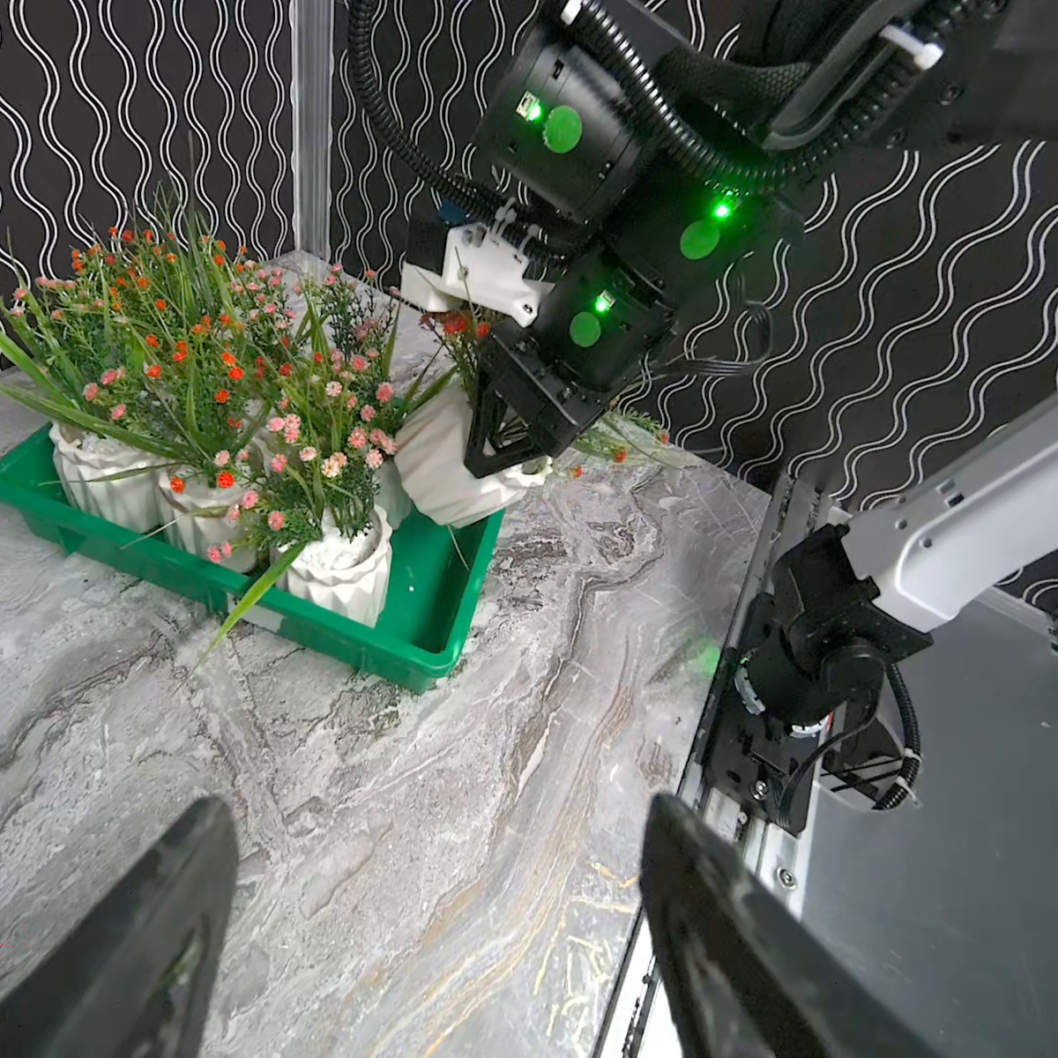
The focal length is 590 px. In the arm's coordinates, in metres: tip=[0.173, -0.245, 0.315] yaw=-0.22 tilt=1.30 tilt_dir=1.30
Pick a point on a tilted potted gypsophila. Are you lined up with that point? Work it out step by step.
Tilted potted gypsophila: pixel (434, 465)
Spot straight below the gripper: below the image
Offset right in the image ~ 0.019 m
Offset up in the image ~ 0.259 m
Image right, in the arm's axes = (cos(yaw), sin(yaw)) = (cos(-0.22), sin(-0.22)) = (0.976, -0.218)
Image up, in the arm's axes = (-sin(yaw), cos(yaw)) = (0.218, 0.976)
Move = offset right * image right + offset up * image up = 0.019 * (0.976, -0.218) + 0.259 * (0.218, 0.976) = (0.075, 0.249) m
New position = tip + move = (0.173, -0.245) + (0.075, 0.249) = (0.248, 0.004) m
Distance to move = sqrt(0.075**2 + 0.249**2) = 0.260 m
Lined up (within 0.02 m)? 0.260 >= 0.02, so no
